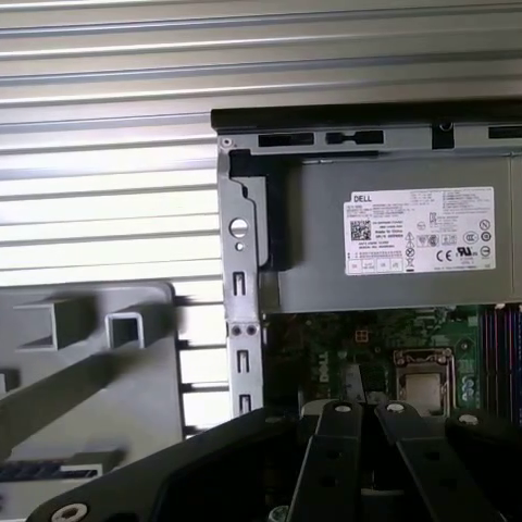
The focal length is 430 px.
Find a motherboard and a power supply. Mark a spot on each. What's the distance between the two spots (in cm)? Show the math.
Motherboard: pixel (337, 352), depth ≈ 36.5 cm
Power supply: pixel (401, 233), depth ≈ 22.1 cm
Offset across the image ≈ 9.5 cm
Depth offset = 36.5 − 22.1 = 14.4 cm
Distance = √(offset across the image² + depth offset²) = √(9.5² + 14.4²) = 17.3 cm
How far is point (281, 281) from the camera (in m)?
0.22
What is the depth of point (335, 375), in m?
0.37
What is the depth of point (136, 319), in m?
0.36
